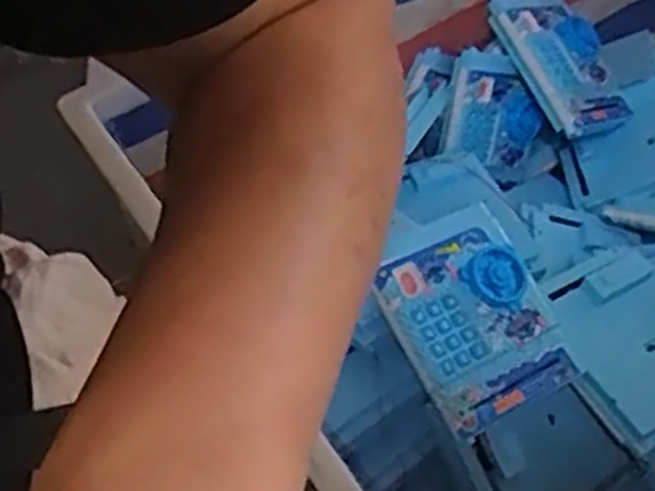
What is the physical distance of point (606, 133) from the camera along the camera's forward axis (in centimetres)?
97.0

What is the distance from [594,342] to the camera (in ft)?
2.423

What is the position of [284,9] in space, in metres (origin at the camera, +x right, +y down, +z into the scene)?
(-0.014, -0.076, 0.292)

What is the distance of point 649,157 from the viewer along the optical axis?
3.104 ft

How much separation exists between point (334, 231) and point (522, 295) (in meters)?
0.489

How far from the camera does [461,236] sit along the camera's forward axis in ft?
2.384

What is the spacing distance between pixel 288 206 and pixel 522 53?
2.353ft

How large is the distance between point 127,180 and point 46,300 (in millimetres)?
305

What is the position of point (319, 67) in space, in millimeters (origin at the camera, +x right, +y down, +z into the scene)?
(-3, -56, 288)

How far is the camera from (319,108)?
278mm

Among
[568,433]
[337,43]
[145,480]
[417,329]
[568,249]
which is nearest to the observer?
[145,480]

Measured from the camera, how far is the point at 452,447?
2.373ft

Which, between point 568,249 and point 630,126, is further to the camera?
point 630,126

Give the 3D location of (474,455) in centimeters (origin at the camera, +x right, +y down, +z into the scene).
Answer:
(11.4, 16.3, 70.6)

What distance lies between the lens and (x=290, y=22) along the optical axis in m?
0.290

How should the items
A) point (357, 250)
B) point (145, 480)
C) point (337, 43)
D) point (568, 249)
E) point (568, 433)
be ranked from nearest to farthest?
point (145, 480) → point (357, 250) → point (337, 43) → point (568, 433) → point (568, 249)

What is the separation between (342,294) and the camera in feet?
0.835

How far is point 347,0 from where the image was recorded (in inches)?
12.06

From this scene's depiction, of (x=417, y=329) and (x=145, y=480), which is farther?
(x=417, y=329)

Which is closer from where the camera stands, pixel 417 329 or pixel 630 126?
pixel 417 329

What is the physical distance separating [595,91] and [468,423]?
428 mm

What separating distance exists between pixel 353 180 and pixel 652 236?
0.644 metres

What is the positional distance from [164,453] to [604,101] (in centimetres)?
83.4
